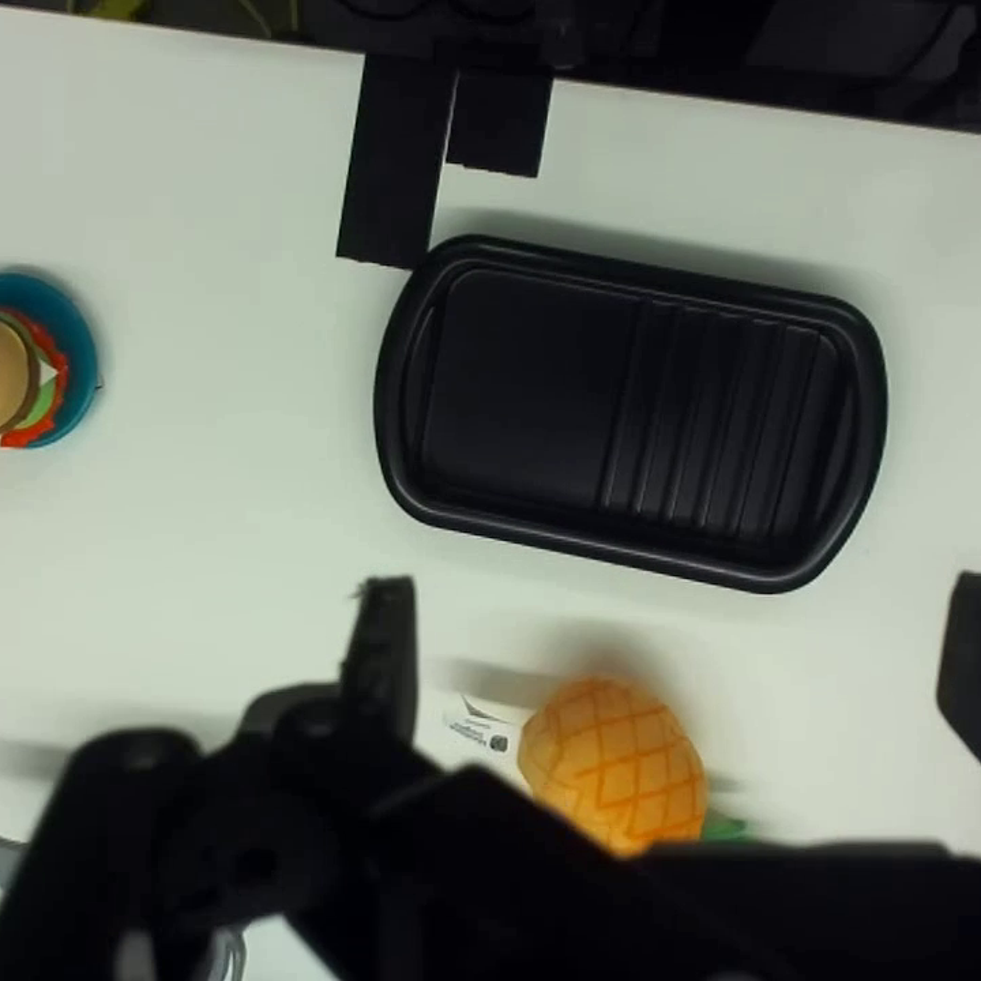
What does the black tray at (x=632, y=406) measure across?
around 15.2 cm
Figure out the length of the black tray at (x=632, y=406).
around 25.9 cm
Depth of the pineapple plushy at (x=608, y=758) from the viewer?
around 49.3 cm
Where along the depth axis is the black tray at (x=632, y=406), counting from the camera?
around 53.2 cm
